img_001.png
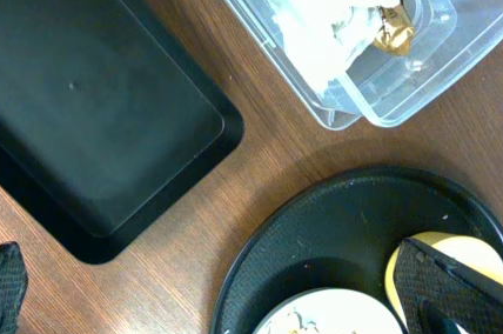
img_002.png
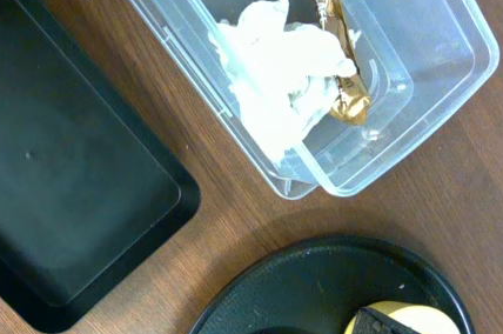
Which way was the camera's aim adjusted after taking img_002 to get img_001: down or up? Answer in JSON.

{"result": "down"}

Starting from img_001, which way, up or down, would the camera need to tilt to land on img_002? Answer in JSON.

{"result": "up"}

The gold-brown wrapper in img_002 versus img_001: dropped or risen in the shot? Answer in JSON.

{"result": "dropped"}

